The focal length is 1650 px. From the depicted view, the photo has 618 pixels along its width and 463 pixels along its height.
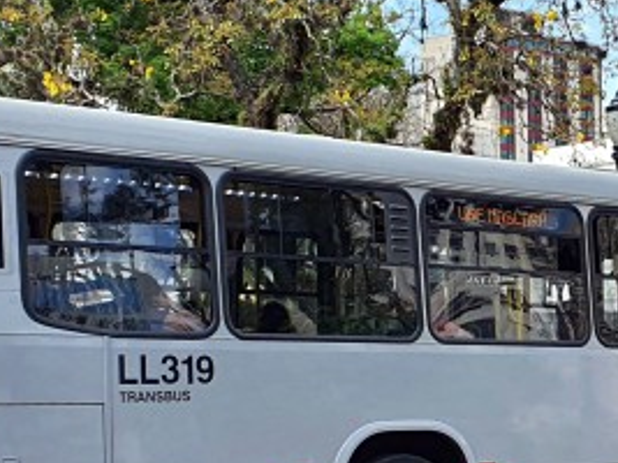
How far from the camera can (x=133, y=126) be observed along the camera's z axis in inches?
415

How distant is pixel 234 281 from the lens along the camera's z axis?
10.8 meters

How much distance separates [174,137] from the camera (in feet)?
35.1

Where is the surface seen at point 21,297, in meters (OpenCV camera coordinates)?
(-1.68, 0.39, 9.91)

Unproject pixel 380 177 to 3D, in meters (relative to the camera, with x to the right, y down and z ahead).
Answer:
(0.50, -0.38, 11.55)

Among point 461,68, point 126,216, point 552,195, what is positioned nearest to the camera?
point 126,216

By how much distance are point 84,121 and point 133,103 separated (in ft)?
37.9

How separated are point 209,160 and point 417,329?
1.99 metres

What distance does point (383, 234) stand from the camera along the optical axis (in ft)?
37.7

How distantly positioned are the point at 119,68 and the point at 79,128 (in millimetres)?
15261

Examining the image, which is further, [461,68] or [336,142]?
[461,68]

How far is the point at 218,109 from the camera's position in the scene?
2826cm

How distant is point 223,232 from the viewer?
10766mm

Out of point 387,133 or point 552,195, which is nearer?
point 552,195

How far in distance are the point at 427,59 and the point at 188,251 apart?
46.7 ft

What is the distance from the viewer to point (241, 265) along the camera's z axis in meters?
10.8

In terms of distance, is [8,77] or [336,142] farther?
[8,77]

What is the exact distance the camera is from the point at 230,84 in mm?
20855

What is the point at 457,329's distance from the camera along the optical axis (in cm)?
1185

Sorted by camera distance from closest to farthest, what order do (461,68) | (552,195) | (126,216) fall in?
(126,216)
(552,195)
(461,68)

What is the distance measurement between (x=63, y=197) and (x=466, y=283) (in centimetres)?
322

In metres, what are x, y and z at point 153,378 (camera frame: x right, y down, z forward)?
(-0.95, 0.91, 10.30)

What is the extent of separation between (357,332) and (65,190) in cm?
232
